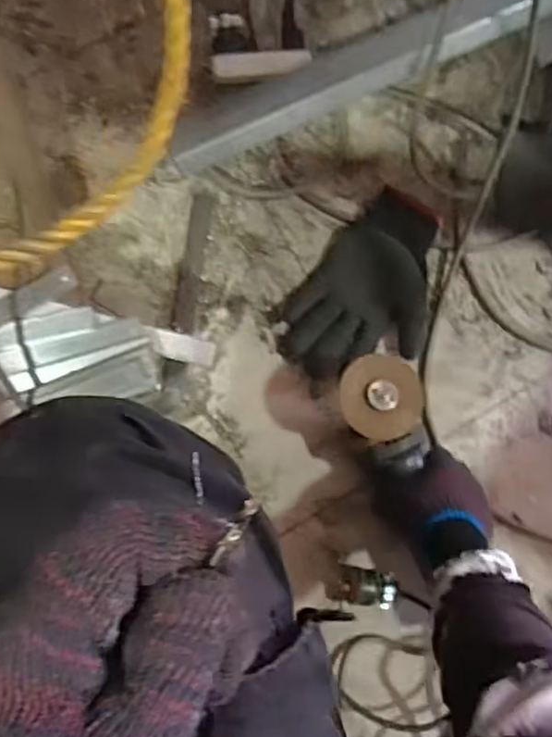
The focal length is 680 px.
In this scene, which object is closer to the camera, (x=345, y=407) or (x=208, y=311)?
(x=345, y=407)

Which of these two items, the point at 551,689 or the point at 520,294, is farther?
the point at 520,294

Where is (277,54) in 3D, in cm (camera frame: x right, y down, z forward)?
(0.2, -34.6, 74.4)

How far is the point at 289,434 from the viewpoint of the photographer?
0.745m

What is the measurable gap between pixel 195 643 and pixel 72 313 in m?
0.496

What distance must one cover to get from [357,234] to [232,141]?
20.0cm

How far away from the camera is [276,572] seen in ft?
1.153

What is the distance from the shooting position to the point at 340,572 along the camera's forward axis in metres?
0.714

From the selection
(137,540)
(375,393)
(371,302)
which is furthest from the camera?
(371,302)

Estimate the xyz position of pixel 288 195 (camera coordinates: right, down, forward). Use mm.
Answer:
(15, -197, 775)

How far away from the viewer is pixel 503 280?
2.517 feet

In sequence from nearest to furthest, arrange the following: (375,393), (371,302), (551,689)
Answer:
1. (551,689)
2. (375,393)
3. (371,302)

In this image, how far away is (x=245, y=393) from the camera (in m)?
0.750

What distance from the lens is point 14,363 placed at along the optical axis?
24.95 inches

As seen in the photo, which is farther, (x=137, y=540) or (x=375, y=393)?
(x=375, y=393)

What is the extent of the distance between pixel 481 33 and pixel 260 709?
1.908 ft

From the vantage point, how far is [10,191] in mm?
675

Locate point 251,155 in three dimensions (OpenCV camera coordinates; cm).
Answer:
(-2.9, -24.6, 78.2)

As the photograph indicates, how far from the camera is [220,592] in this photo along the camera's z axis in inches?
8.54

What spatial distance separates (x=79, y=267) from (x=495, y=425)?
0.491 m

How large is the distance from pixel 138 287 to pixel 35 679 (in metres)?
0.600

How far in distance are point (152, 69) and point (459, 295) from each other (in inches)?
17.29

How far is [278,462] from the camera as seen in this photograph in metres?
0.740
